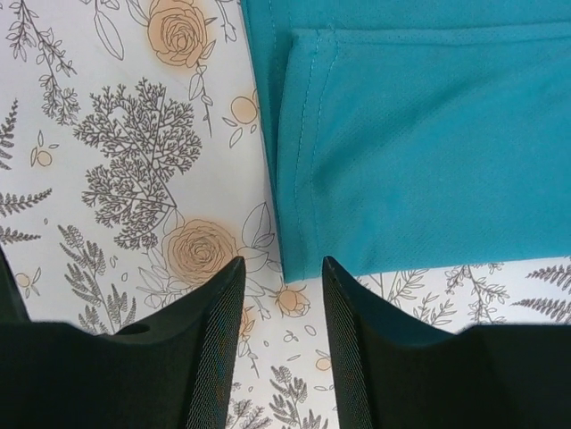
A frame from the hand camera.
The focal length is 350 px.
Query: With x increasing rightward, is the step dx from the image centre to the teal cloth at pixel (417, 124) positive?
Result: yes
Query: If the camera turned away from the flowered table cover at pixel (136, 187) by mistake, from which edge of the view would the flowered table cover at pixel (136, 187) leave, left or right?
Result: left
